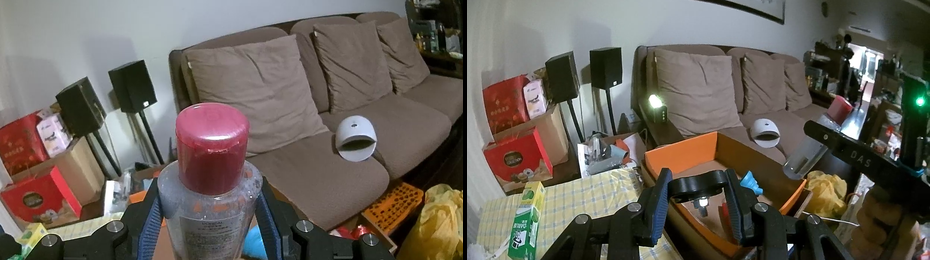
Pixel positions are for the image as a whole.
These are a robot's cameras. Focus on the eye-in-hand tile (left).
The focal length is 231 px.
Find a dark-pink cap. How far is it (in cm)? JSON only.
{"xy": [211, 153], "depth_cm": 7.3}
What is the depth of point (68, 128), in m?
0.97
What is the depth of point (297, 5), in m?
1.24
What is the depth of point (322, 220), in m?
0.59
